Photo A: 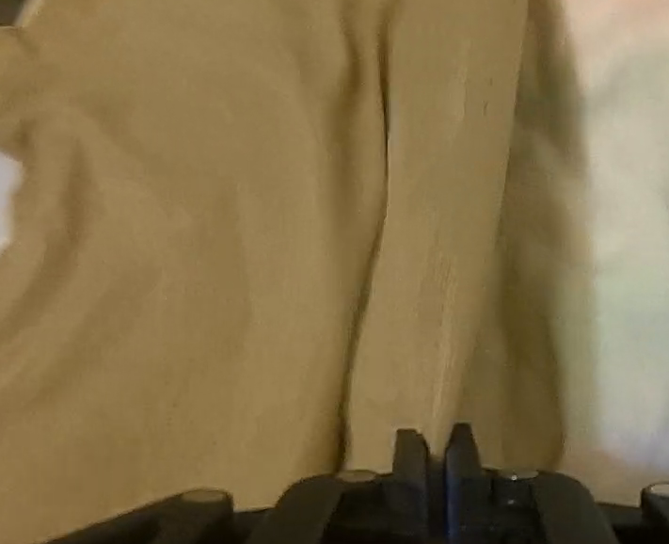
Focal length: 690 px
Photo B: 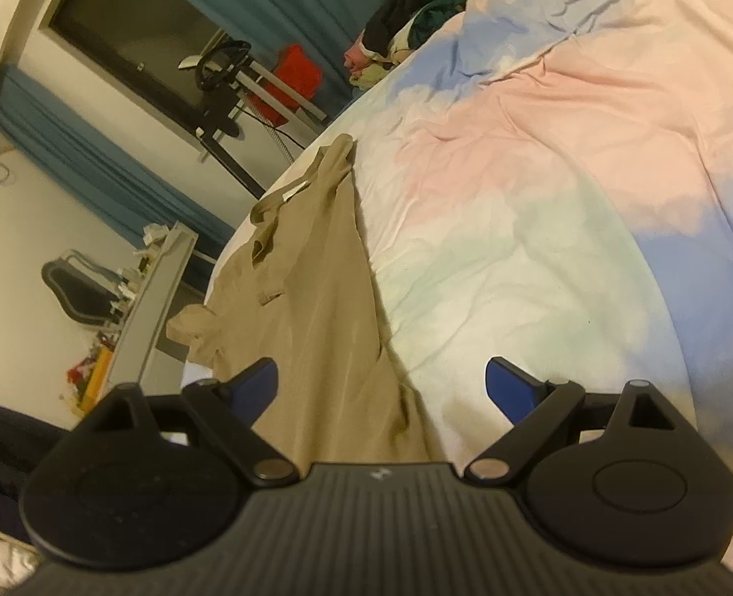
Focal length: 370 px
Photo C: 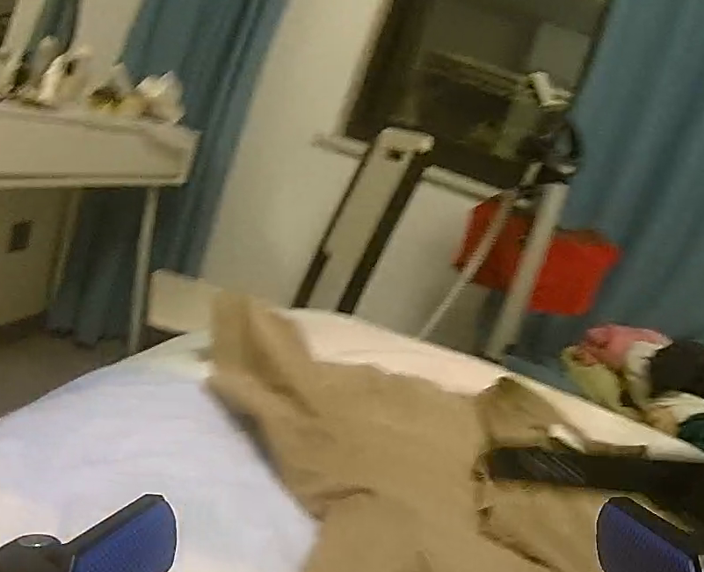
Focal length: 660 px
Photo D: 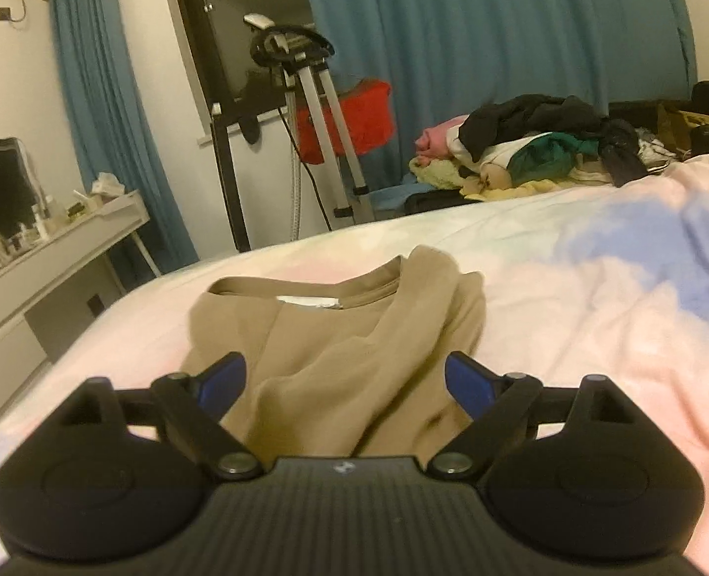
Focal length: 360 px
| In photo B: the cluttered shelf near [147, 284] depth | 1468 millimeters |
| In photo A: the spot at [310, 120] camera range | 338 millimeters |
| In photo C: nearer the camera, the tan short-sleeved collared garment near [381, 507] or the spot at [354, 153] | The tan short-sleeved collared garment near [381, 507] |
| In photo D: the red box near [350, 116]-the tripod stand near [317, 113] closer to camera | The tripod stand |
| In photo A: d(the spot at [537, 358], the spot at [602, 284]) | 36 millimeters |
